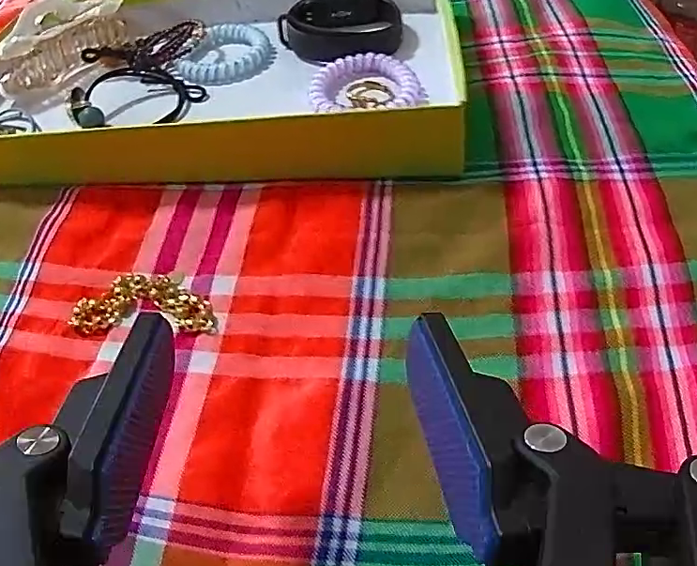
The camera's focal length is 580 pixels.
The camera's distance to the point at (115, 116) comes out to 270 mm.
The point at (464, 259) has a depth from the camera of 198 mm.
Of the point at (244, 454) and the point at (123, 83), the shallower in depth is the point at (244, 454).
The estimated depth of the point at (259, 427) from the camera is 167 mm.
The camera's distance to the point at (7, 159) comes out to 228 mm.
